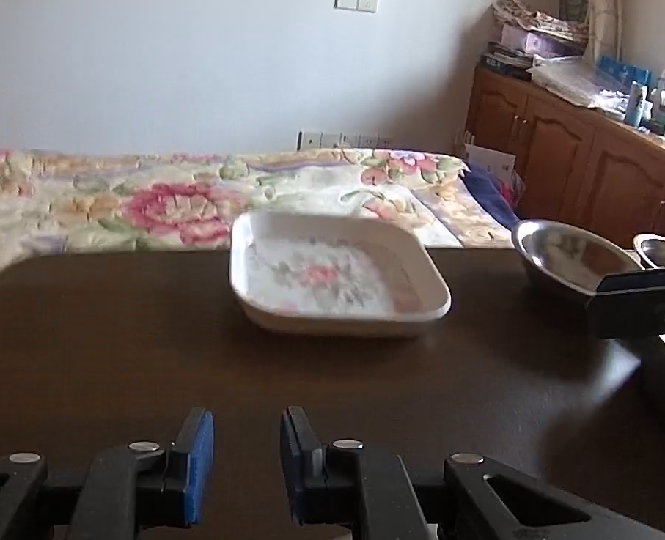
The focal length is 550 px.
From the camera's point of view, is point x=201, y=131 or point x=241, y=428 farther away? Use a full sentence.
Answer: Of the two, point x=241, y=428 and point x=201, y=131, the farther is point x=201, y=131.
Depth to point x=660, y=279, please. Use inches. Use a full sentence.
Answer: In this image, the depth of point x=660, y=279 is roughly 8.5in.
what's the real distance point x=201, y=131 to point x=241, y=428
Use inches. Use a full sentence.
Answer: The Euclidean distance from point x=201, y=131 to point x=241, y=428 measures 77.5in.
